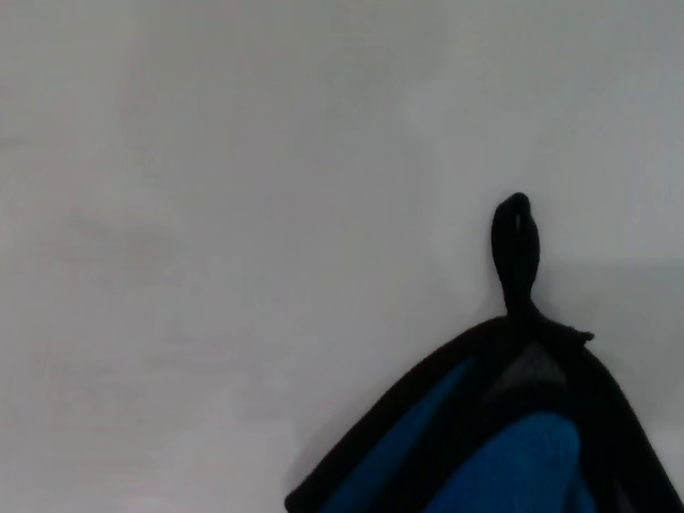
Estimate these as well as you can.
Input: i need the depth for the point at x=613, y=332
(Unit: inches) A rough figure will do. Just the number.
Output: 8
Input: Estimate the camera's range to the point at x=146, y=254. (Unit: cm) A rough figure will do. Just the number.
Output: 22
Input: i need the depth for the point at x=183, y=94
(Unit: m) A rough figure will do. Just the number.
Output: 0.23
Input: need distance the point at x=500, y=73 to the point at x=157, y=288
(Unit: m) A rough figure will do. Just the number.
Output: 0.14
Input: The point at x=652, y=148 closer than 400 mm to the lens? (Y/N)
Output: Y
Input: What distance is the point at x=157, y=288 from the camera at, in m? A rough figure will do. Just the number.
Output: 0.21
